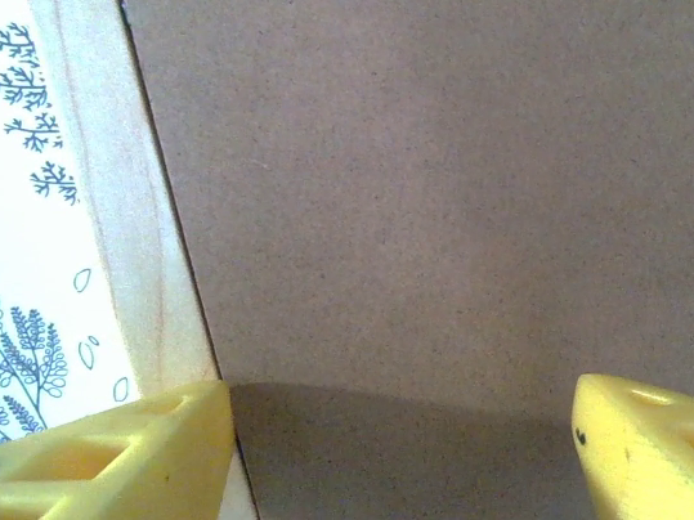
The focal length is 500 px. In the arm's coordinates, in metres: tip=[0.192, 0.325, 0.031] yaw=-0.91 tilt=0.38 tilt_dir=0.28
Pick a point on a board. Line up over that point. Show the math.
Board: at (473, 134)
Going straight down, the gripper lands at: (392, 365)
Gap right in the image: about 0.019 m
Gap up in the image: about 0.050 m
Image right, in the arm's axes = (cos(yaw), sin(yaw)) = (cos(-0.91), sin(-0.91)) = (0.614, -0.790)
Image up, in the arm's axes = (-sin(yaw), cos(yaw)) = (0.790, 0.614)
Move = gap right * image right + gap up * image up = 0.019 * (0.614, -0.790) + 0.050 * (0.790, 0.614) = (0.051, 0.016) m
Goal = tip + move = (0.192, 0.325) + (0.051, 0.016) = (0.243, 0.341) m
Distance to move = sqrt(0.051^2 + 0.016^2) = 0.053 m
Already lined up (within 0.02 m)? 0.053 >= 0.02, so no
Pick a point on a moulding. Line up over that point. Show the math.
Moulding: at (112, 160)
Going straight down, the gripper lands at: (392, 365)
Gap right in the image: about -0.056 m
Gap up in the image: about 0.046 m
Image right, in the arm's axes = (cos(yaw), sin(yaw)) = (cos(-0.91), sin(-0.91)) = (0.614, -0.790)
Image up, in the arm's axes = (-sin(yaw), cos(yaw)) = (0.790, 0.614)
Move = gap right * image right + gap up * image up = -0.056 * (0.614, -0.790) + 0.046 * (0.790, 0.614) = (0.002, 0.072) m
Goal = tip + move = (0.192, 0.325) + (0.002, 0.072) = (0.194, 0.397) m
Distance to move = sqrt(0.002^2 + 0.072^2) = 0.072 m
Already lined up (within 0.02 m)? 0.072 >= 0.02, so no
